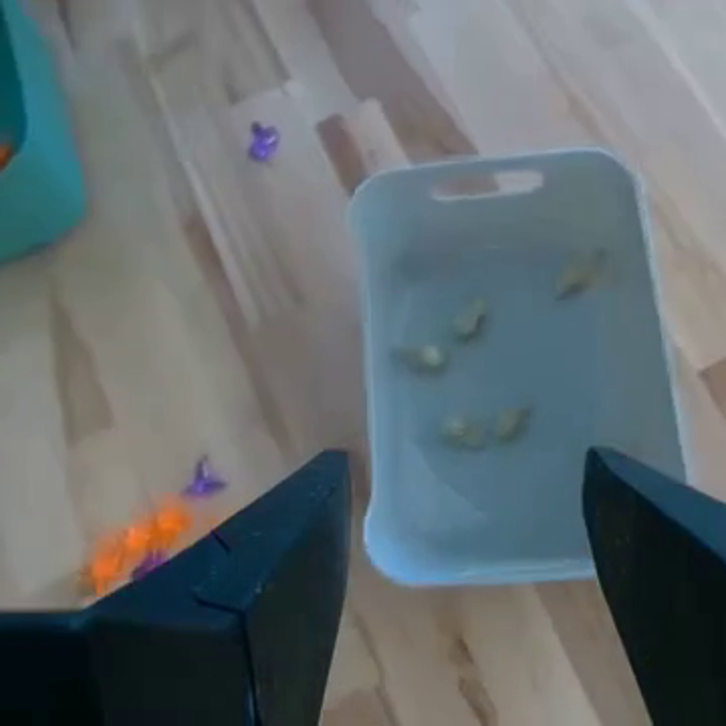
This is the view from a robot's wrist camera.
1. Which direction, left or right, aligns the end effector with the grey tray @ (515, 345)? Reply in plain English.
Relative to my fingers, the grey tray @ (515, 345) is on my right.
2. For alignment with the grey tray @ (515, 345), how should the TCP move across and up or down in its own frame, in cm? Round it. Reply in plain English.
To line the gripper up with the grey tray @ (515, 345) in its own frame, it should move 5 centimeters to the right and 7 centimeters down.
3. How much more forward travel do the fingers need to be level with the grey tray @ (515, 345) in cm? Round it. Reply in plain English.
The fingertips would draw even with the grey tray @ (515, 345) after a forward move of 26 centimeters.
